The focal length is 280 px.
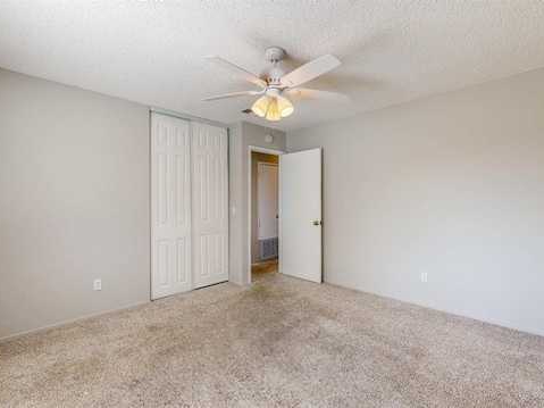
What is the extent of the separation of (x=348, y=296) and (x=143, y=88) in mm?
3374

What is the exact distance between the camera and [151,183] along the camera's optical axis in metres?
3.39

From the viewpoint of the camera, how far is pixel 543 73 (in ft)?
8.37

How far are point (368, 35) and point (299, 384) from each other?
8.09ft

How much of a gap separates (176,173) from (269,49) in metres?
2.11

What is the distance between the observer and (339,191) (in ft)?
13.3

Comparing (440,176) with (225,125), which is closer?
(440,176)

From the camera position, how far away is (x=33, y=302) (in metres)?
2.50

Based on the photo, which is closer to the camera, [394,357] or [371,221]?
[394,357]

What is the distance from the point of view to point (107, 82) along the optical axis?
2679 mm

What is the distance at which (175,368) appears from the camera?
2.04 meters

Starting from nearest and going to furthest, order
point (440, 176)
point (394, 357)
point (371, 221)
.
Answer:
point (394, 357)
point (440, 176)
point (371, 221)

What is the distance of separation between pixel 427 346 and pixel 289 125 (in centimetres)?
325

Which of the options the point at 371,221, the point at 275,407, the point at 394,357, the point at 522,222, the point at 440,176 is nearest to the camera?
the point at 275,407

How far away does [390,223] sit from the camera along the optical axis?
354cm

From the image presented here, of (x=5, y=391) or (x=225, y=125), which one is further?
(x=225, y=125)

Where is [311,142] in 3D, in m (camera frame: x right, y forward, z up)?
(0.61, 4.37, 0.96)

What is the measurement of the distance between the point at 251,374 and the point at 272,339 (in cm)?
52

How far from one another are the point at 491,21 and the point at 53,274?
13.3 feet

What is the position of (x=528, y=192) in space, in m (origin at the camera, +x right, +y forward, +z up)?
(2.36, 2.64, 0.10)

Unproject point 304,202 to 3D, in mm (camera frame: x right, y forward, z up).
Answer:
(500, 4332, 18)

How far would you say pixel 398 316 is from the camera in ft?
9.79

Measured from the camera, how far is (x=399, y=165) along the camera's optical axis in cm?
346
